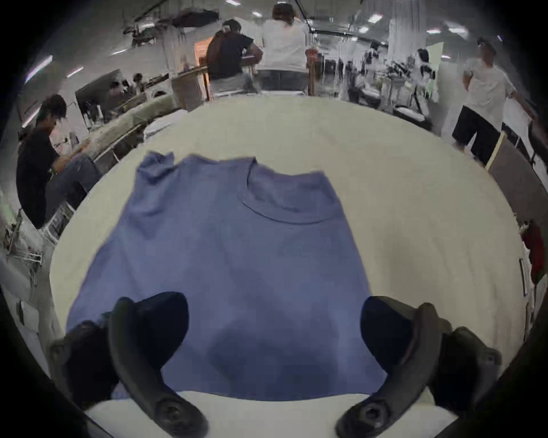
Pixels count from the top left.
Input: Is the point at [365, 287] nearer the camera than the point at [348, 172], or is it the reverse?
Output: point at [365, 287]
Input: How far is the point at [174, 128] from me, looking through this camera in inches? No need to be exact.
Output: 18
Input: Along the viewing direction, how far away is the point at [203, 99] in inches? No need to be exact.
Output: 63
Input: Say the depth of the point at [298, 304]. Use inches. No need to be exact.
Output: 5
